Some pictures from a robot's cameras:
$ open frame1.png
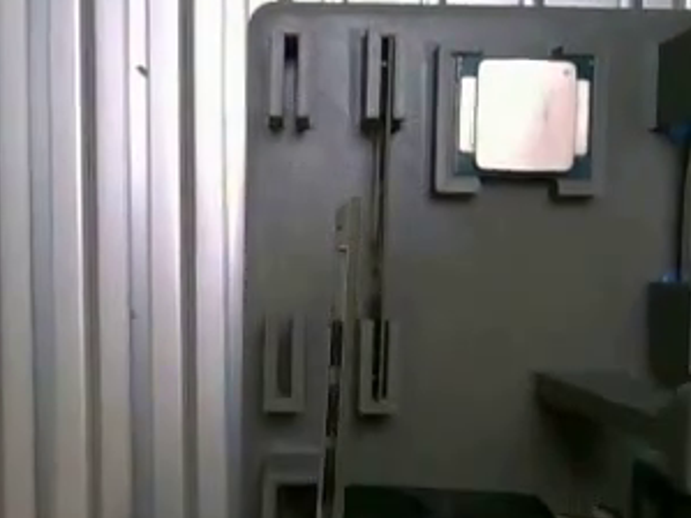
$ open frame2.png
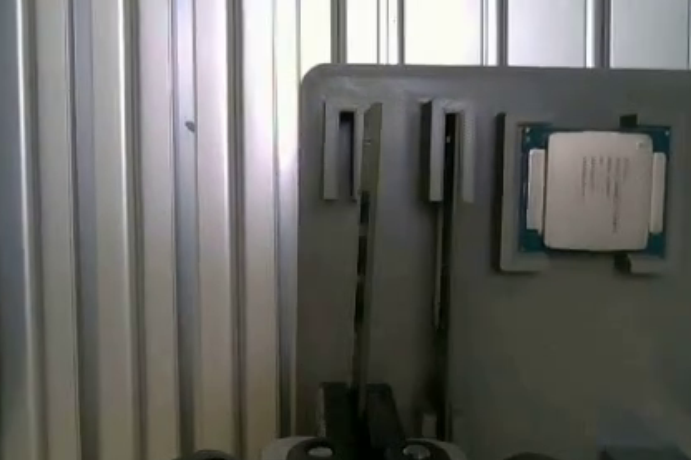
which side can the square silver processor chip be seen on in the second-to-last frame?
right
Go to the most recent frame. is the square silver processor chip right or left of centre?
right
